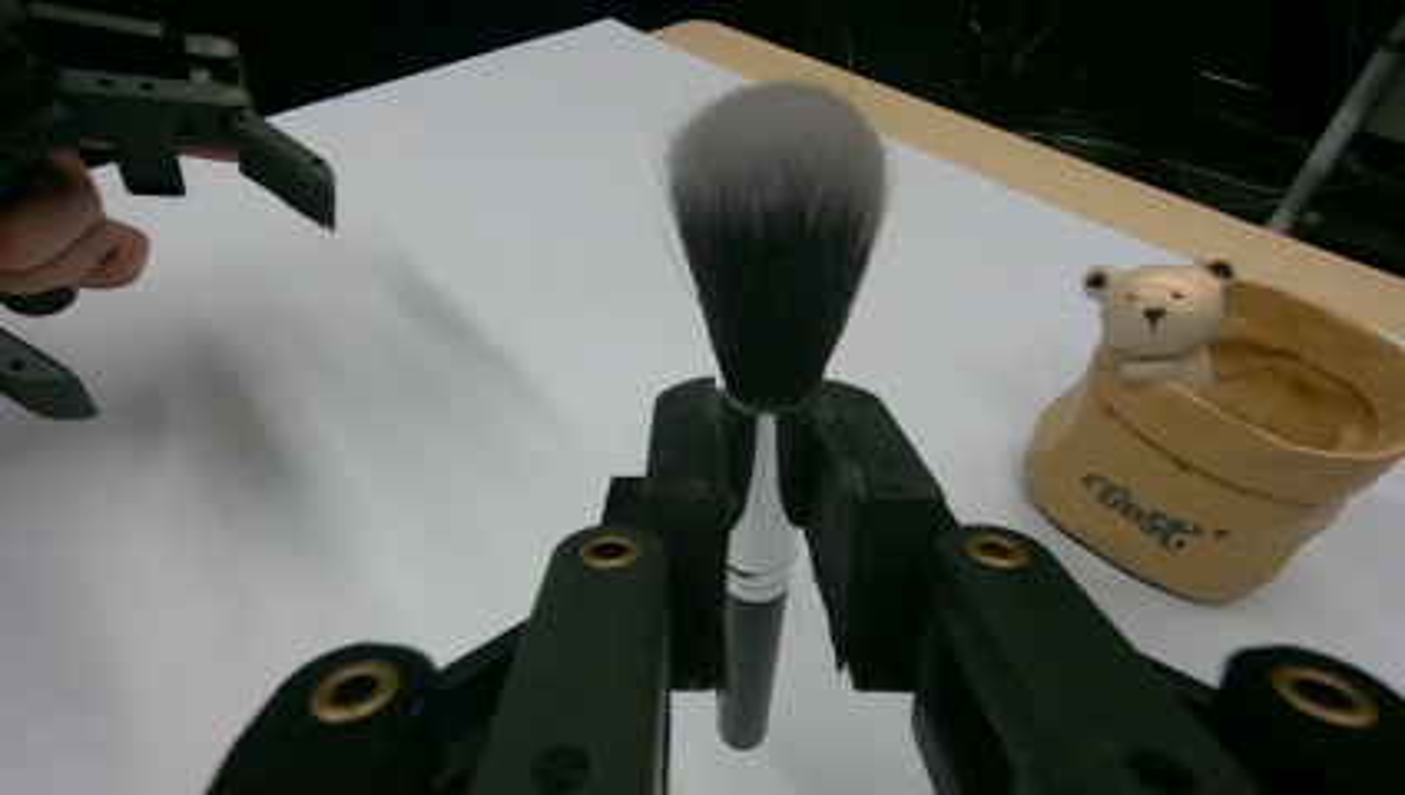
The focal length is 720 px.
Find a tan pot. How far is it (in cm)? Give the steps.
Pixel: (1191, 481)
Endpoints: (1099, 551), (1336, 315)
Apparent size = √((1336 − 1099)² + (551 − 315)²) = 334 px
Physical size ≈ 9.6 cm
Distance from the camera = focal length × physical size ÷ apparent size = 720 × 9.6 ÷ 334 = 20.7 cm
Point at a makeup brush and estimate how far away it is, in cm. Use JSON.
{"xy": [777, 173], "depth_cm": 6.6}
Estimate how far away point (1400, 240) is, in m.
1.44
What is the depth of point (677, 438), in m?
0.09
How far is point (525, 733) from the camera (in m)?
0.05
